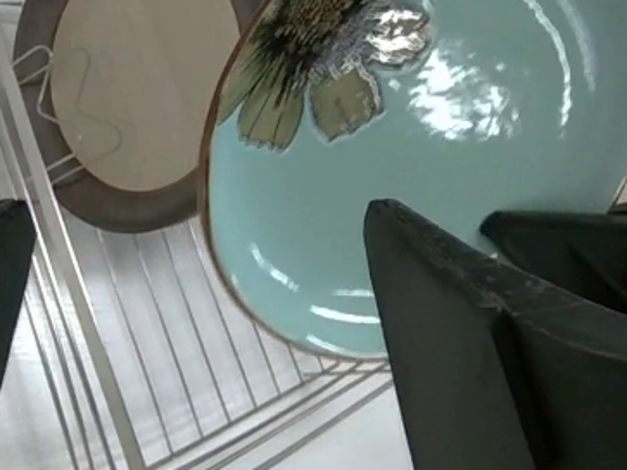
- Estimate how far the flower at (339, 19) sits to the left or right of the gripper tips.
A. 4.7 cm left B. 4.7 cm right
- B
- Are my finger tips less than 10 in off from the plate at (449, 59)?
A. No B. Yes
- B
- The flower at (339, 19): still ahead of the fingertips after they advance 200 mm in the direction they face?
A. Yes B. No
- B
